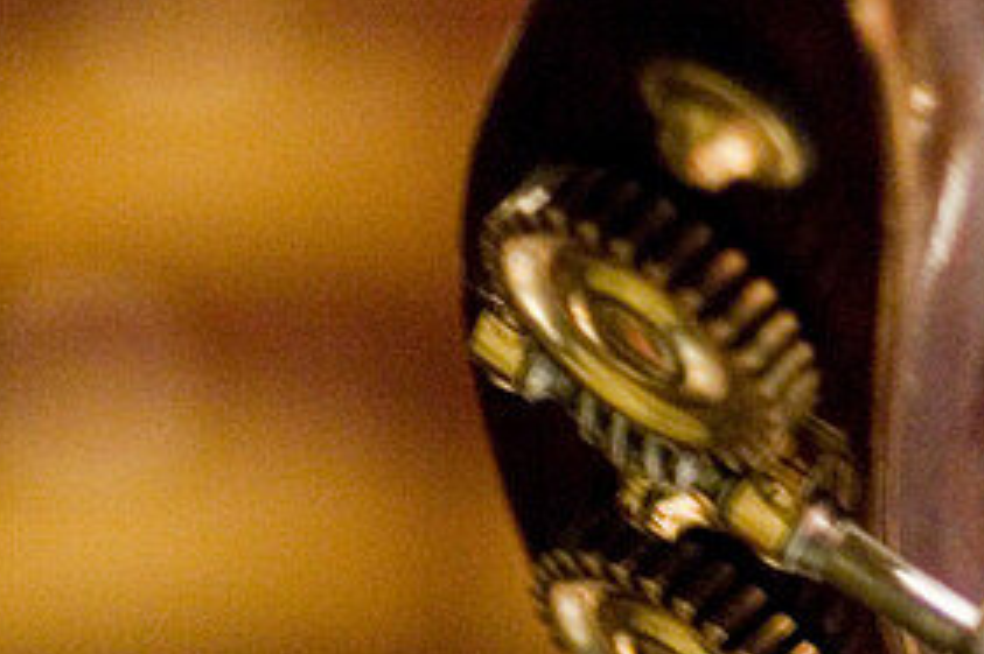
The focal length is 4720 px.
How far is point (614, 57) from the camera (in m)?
0.588
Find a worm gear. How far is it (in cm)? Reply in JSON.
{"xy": [646, 333], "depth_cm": 58.6}
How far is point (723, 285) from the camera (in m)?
0.580
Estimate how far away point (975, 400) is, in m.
0.599
